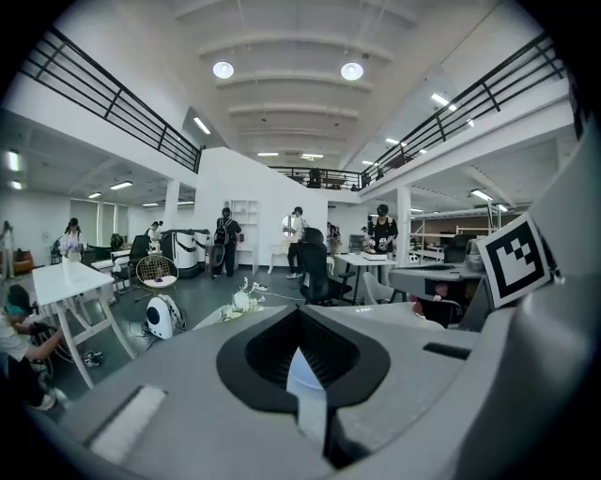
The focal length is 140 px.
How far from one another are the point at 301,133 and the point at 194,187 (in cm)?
517.5

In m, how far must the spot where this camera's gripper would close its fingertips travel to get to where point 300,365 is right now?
0.39

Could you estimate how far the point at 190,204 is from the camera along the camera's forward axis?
529.1 centimetres

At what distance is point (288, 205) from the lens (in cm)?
375.6

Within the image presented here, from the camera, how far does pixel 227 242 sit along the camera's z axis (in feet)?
10.25

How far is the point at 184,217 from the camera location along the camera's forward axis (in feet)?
17.37

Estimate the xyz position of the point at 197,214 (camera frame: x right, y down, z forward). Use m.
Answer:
(-2.844, -0.622, 3.567)

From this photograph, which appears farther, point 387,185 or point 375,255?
point 387,185

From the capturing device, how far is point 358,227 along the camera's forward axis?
20.688 ft

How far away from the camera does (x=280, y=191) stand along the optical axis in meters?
3.71

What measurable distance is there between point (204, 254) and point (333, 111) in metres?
6.69

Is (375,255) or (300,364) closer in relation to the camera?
(300,364)

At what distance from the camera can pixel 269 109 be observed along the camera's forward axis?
4319 mm

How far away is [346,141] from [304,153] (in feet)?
7.50

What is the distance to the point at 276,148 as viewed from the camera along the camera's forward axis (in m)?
6.96

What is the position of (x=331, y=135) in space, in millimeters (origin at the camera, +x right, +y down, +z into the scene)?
(1625, -4807, 5847)

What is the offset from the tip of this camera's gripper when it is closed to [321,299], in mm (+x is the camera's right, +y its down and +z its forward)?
(254, 627, 1311)

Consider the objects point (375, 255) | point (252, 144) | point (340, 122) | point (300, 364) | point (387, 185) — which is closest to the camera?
point (300, 364)

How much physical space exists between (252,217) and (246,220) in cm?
18.4

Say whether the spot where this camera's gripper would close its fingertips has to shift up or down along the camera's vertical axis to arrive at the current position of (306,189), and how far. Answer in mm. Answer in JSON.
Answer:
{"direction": "up", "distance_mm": 1325}

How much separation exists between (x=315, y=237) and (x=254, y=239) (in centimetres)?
263.8

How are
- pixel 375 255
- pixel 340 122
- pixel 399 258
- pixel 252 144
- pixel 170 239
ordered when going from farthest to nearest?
pixel 252 144 > pixel 340 122 > pixel 399 258 > pixel 170 239 > pixel 375 255

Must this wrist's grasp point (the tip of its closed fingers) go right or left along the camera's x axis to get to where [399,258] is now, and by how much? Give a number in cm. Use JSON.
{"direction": "right", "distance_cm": 252.0}

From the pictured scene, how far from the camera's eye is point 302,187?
3.78 metres

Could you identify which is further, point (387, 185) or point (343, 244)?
point (343, 244)

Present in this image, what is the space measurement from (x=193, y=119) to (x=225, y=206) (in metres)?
4.12

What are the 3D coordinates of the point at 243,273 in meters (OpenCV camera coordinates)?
(-1.323, 0.934, 3.343)
